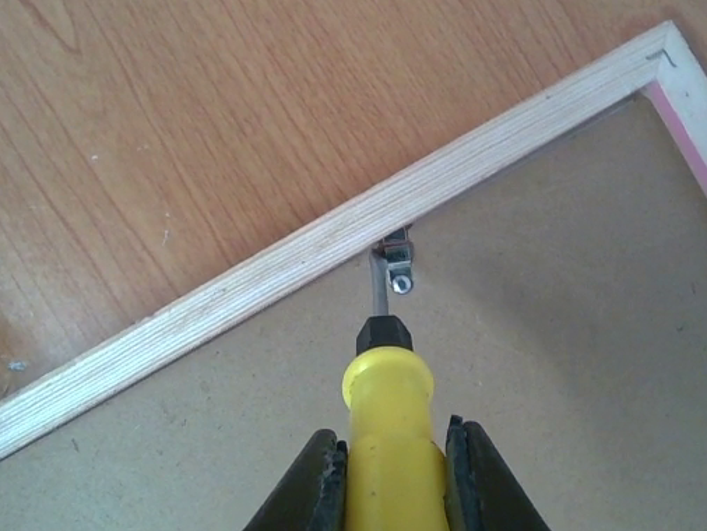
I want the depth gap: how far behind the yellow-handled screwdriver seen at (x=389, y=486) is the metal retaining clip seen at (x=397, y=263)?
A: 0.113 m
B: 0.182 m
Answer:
A
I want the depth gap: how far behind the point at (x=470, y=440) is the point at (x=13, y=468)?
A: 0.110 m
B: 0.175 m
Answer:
A
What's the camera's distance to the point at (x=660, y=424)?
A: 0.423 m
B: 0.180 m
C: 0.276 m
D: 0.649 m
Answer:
B
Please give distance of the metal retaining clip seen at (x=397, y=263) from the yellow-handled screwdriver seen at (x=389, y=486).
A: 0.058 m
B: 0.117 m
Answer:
B
